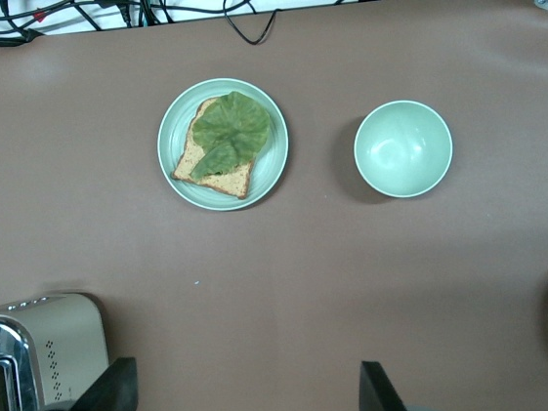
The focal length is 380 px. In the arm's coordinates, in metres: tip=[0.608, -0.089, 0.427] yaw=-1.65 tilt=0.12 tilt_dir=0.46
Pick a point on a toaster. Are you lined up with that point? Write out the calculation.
Toaster: at (31, 353)
Where the gripper would land: (284, 282)
Offset right in the image ≈ -0.290 m
Offset up in the image ≈ -0.063 m
Image right, in the arm's axes = (cos(yaw), sin(yaw)) = (cos(-1.65), sin(-1.65)) = (-0.079, -0.997)
Image up, in the arm's axes = (-sin(yaw), cos(yaw)) = (0.997, -0.079)
Move = offset right * image right + offset up * image up = -0.290 * (-0.079, -0.997) + (-0.063) * (0.997, -0.079) = (-0.040, 0.294) m
New position = tip + move = (0.608, -0.089) + (-0.040, 0.294) = (0.568, 0.205) m
Distance to move = sqrt((-0.040)^2 + 0.294^2) = 0.297 m
Lined up (within 0.02 m)? 0.297 >= 0.02, so no
